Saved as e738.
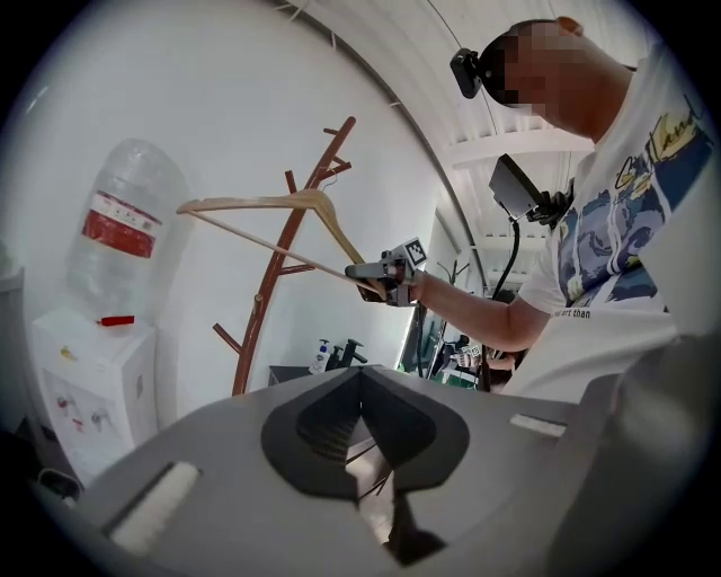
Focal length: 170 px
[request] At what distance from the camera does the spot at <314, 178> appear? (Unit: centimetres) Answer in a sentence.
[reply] Seen from the camera, the spot at <314, 178> lies at a depth of 41 cm.
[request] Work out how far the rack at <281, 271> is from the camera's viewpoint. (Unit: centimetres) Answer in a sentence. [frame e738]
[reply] Judging by eye, the rack at <281, 271> is 39 cm from the camera.
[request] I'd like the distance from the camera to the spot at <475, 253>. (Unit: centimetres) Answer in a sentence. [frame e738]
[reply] The estimated depth of the spot at <475, 253> from the camera is 285 cm.
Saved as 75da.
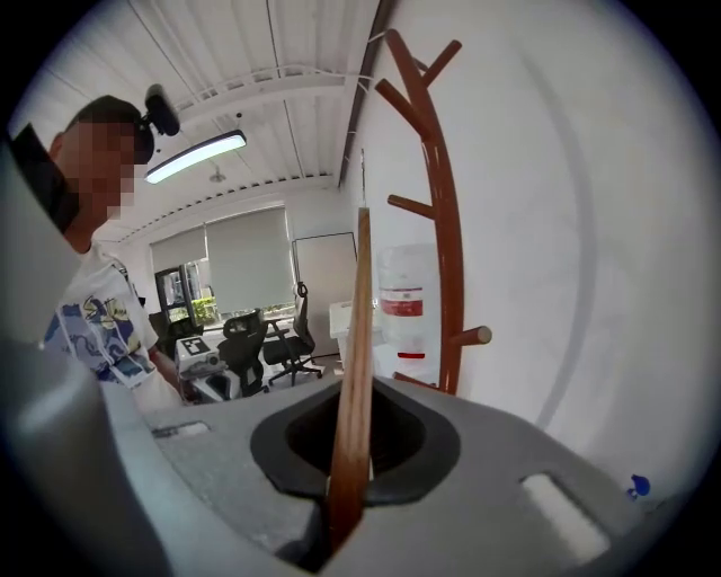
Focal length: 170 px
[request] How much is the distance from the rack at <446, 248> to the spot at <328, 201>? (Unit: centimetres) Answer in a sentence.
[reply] The Euclidean distance from the rack at <446, 248> to the spot at <328, 201> measures 316 cm.
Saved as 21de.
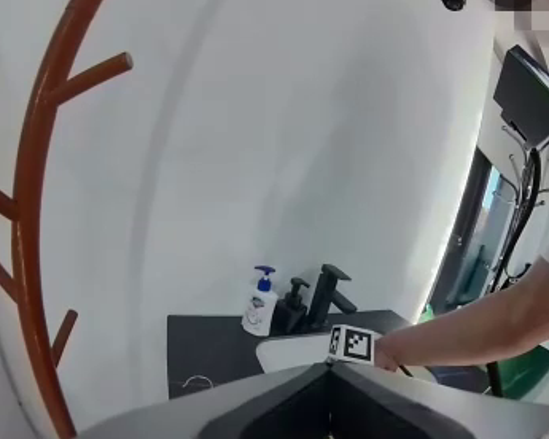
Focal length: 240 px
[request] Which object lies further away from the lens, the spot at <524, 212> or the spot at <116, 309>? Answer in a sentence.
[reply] In this photo, of the spot at <524, 212> and the spot at <116, 309>, the more distant one is the spot at <524, 212>.
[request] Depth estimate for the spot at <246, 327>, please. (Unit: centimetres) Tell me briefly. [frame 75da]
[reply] The depth of the spot at <246, 327> is 110 cm.
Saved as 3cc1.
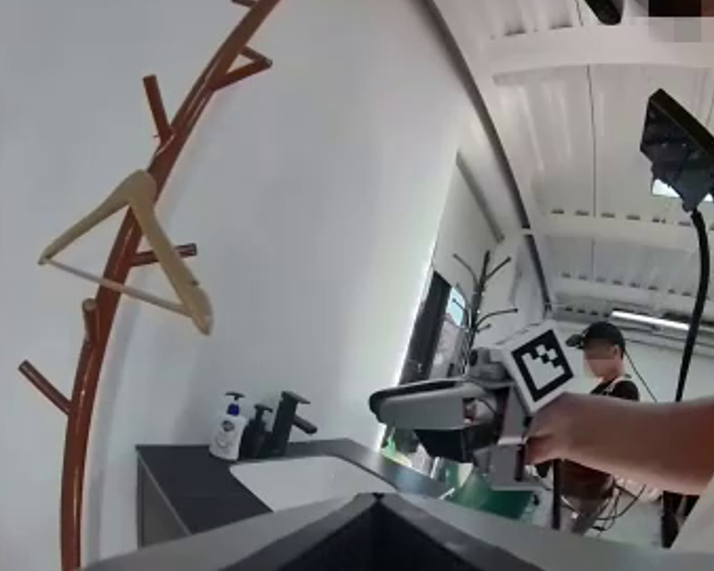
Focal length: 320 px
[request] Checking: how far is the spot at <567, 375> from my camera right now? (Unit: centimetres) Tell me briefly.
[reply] The spot at <567, 375> is at a depth of 25 cm.
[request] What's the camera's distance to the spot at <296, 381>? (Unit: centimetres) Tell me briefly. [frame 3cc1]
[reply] The spot at <296, 381> is at a depth of 97 cm.
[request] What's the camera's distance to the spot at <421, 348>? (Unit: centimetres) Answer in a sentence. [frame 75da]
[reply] From the lens, the spot at <421, 348> is about 62 cm away.
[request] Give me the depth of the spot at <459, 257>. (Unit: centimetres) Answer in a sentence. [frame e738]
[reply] The distance from the camera to the spot at <459, 257> is 275 cm.
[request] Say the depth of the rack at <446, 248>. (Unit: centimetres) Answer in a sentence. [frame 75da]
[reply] The distance between the lens and the rack at <446, 248> is 20 cm.
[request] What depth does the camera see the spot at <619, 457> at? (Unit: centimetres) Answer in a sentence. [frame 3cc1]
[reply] Relative to the camera, the spot at <619, 457> sits at a depth of 22 cm.
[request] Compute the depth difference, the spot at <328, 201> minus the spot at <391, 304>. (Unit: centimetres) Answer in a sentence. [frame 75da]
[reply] The additional distance from the camera to the spot at <328, 201>, beyond the spot at <391, 304>, is 225 cm.
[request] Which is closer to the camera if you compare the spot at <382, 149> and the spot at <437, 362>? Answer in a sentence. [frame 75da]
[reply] Comparing the spot at <382, 149> with the spot at <437, 362>, the nearer to the camera is the spot at <437, 362>.
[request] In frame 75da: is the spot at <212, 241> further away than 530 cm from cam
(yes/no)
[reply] No.
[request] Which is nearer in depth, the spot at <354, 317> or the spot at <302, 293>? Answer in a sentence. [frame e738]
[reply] Of the spot at <354, 317> and the spot at <302, 293>, the one in front from the camera's view is the spot at <302, 293>.
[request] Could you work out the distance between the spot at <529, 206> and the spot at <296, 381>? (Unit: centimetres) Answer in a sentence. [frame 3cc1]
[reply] The real-world distance between the spot at <529, 206> and the spot at <296, 381> is approximately 248 cm.
